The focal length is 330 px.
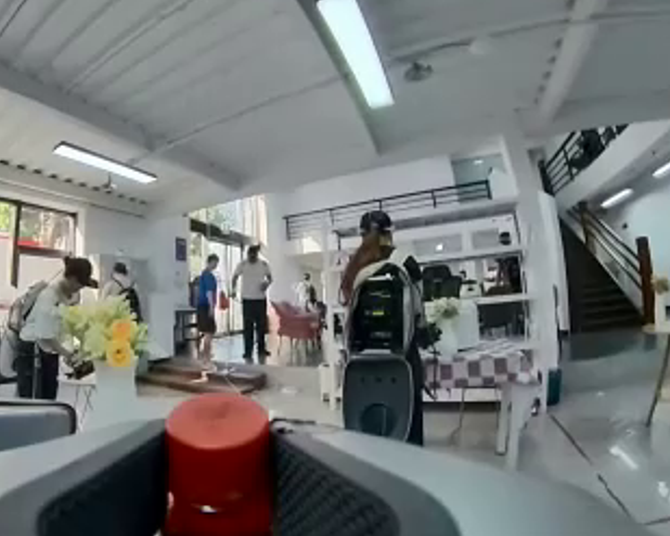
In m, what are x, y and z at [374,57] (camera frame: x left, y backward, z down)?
(-0.313, -1.894, -1.284)

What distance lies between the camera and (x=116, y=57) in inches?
68.55

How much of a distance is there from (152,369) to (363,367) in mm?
4130

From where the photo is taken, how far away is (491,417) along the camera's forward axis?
9.258 feet

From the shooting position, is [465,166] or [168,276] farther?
[465,166]

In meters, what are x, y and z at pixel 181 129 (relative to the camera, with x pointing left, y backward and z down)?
(1.509, -2.925, -1.457)

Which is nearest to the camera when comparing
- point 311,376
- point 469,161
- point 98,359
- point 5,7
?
point 98,359

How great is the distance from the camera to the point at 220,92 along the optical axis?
2.501 m

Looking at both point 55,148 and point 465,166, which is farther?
point 465,166

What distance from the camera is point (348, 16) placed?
1530mm

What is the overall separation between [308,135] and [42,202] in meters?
3.851

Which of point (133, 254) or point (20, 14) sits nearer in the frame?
point (20, 14)

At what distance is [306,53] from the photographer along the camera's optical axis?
2.262m

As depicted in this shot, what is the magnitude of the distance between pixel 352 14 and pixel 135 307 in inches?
149.38

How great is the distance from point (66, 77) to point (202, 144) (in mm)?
1732

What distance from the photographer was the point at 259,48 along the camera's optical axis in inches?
83.03

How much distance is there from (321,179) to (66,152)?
2912mm

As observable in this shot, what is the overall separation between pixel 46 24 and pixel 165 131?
1.702m

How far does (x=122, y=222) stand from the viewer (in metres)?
4.392

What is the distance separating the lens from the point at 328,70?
227.2 cm

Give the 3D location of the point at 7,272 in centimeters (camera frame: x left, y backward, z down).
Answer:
(420.6, -286.0, 11.5)

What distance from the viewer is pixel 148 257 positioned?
4821 mm

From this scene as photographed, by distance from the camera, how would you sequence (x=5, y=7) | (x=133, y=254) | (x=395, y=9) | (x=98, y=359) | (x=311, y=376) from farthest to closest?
(x=133, y=254)
(x=311, y=376)
(x=395, y=9)
(x=5, y=7)
(x=98, y=359)
